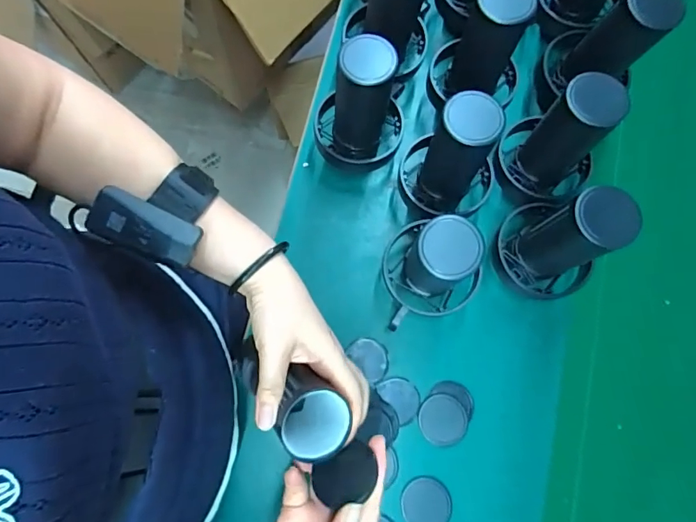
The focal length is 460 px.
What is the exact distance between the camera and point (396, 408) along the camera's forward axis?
508 millimetres

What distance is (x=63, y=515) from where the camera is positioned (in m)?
0.181

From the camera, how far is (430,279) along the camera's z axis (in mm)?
473

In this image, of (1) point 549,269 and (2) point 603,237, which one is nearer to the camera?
(2) point 603,237

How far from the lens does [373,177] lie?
56.3 centimetres

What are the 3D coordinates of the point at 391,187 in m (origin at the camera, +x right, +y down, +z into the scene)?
(0.052, -0.089, 0.565)

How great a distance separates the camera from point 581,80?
1.371ft

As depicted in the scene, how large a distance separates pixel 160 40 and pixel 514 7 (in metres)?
0.518

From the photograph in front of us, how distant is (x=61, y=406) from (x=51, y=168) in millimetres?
192

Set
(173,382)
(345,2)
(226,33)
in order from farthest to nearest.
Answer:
(226,33)
(345,2)
(173,382)

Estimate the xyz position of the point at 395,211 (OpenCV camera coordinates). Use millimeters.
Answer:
(56, -60, 561)

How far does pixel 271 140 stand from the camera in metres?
1.358

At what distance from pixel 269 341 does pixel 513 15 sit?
0.359m

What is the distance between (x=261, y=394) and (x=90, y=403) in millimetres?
143

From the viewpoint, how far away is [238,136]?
4.439ft

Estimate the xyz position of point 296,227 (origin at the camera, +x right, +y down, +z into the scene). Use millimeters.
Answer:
(-62, -41, 551)

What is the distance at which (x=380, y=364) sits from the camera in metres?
0.518

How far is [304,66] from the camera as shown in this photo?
0.985m

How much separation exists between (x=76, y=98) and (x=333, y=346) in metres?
0.252

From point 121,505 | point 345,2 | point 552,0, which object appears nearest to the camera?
point 121,505

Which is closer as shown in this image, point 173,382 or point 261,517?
point 173,382

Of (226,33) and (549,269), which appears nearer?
(549,269)

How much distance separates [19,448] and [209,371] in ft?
0.696
